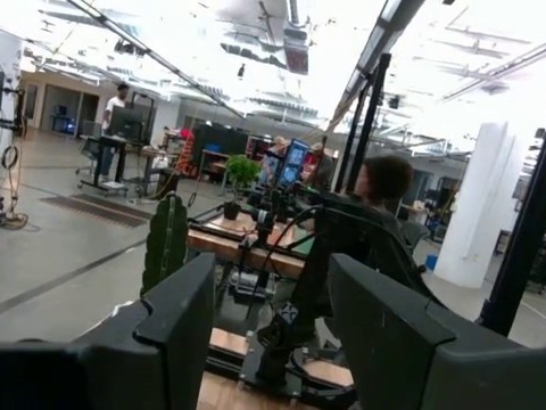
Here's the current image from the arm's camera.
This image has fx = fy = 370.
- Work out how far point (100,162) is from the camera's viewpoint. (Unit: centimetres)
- 570.1 cm.
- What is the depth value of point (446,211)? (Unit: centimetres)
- 532.6 cm.
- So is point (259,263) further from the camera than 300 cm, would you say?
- No.
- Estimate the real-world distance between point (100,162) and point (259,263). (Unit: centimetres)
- 483.9 cm.
